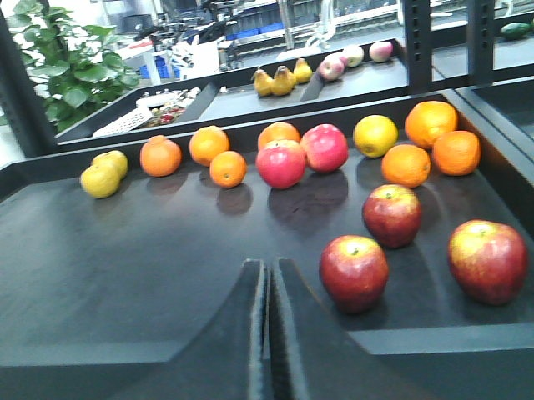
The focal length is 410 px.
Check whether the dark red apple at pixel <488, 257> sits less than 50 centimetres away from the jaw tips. yes
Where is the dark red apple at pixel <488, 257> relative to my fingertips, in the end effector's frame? 21.9 centimetres right, 13.8 centimetres down, 24.7 centimetres forward
